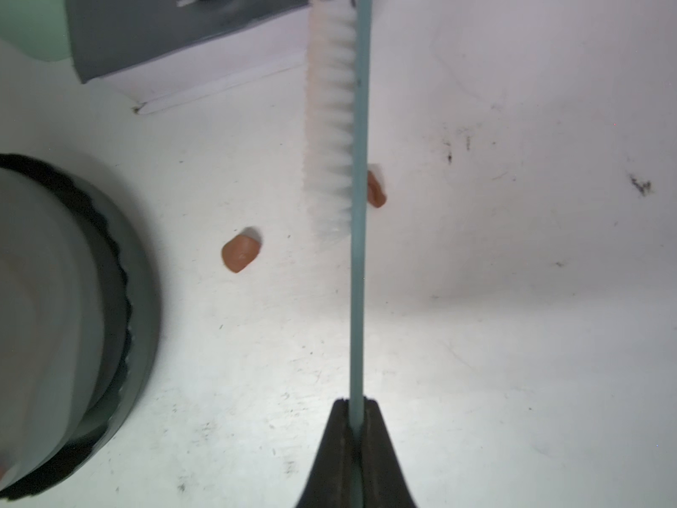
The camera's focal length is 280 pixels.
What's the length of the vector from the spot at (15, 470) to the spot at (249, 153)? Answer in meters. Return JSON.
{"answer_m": 0.202}
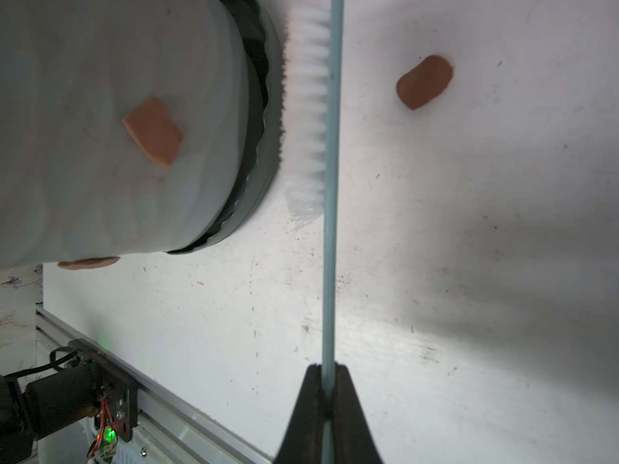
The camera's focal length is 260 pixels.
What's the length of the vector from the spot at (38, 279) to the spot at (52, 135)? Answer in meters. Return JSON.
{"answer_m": 0.622}
